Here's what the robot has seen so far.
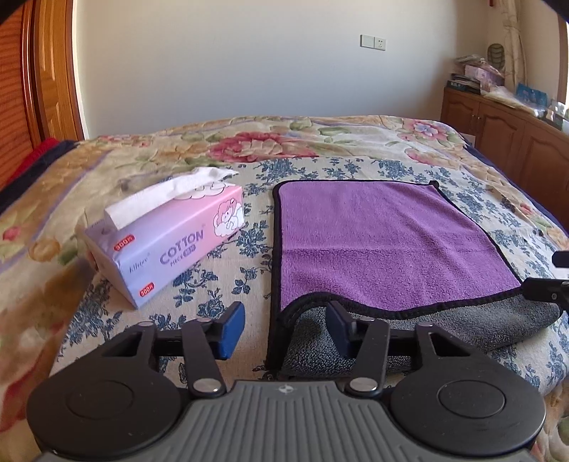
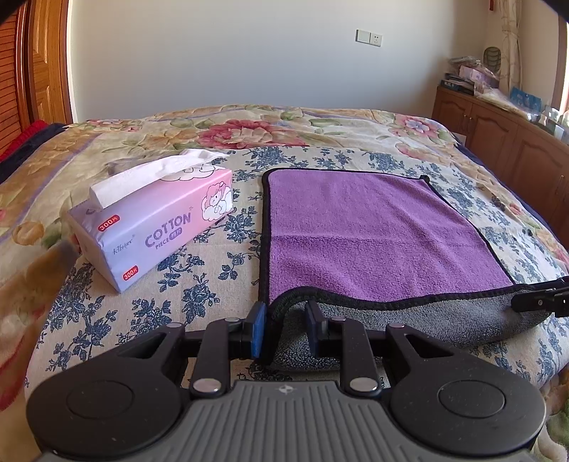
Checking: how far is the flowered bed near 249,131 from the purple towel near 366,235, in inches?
Approximately 19 inches
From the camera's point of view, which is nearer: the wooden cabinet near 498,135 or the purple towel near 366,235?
The purple towel
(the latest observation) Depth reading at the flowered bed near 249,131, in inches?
Approximately 24 inches
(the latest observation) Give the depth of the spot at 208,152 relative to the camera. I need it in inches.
Approximately 9 inches
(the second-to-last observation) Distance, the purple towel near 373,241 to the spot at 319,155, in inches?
Approximately 15 inches
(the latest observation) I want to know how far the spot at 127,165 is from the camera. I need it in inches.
Approximately 17 inches
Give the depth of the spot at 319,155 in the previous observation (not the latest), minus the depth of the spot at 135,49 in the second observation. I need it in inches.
-18 inches
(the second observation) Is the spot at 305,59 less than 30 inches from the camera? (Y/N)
N
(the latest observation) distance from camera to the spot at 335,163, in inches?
Approximately 17 inches
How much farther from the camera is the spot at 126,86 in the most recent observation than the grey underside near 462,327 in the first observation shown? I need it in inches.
40 inches
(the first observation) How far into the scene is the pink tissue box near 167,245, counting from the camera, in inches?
Approximately 8 inches
